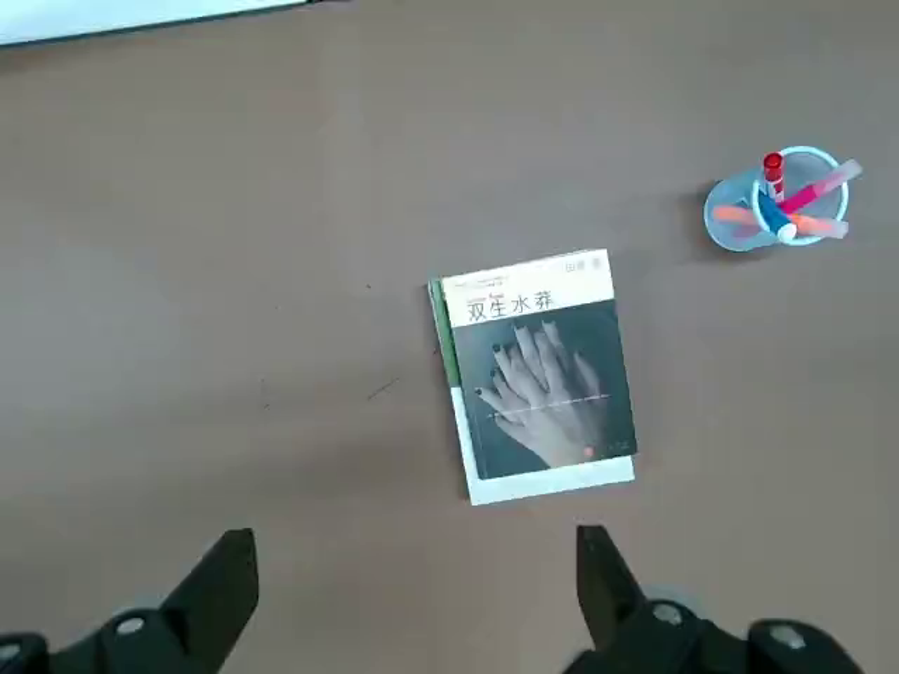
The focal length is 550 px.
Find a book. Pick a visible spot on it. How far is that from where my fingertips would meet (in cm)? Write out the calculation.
Where the fingertips would meet: pixel (421, 529), depth ≈ 15.6 cm
Book: pixel (528, 337), depth ≈ 54.4 cm
Ahead = object depth - fingertip depth = 54.4 - 15.6 = 38.8 cm
Right of the fingertips ≈ 8.6 cm
Down from the fingertips ≈ -5.6 cm
Total distance = √(ahead² + right² + down²) = √(38.8² + 8.6² + (-5.6)²) = 40.1 cm
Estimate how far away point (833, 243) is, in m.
0.596
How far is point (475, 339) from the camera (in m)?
0.546
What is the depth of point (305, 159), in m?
0.584
